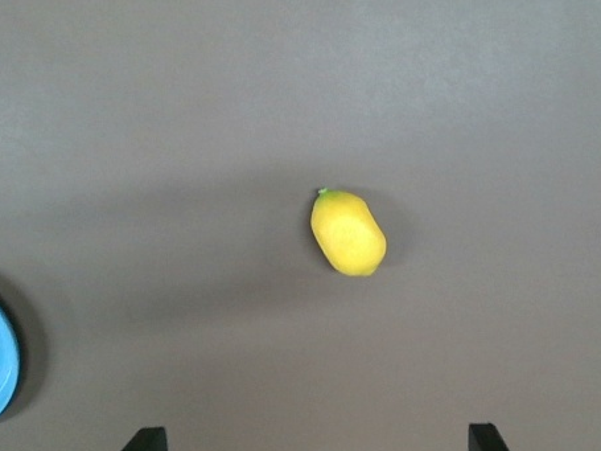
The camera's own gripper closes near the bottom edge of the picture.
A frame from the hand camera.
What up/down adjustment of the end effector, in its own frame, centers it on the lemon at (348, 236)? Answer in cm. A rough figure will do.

Up: 3 cm.

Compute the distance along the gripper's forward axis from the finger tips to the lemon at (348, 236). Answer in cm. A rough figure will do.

31 cm.

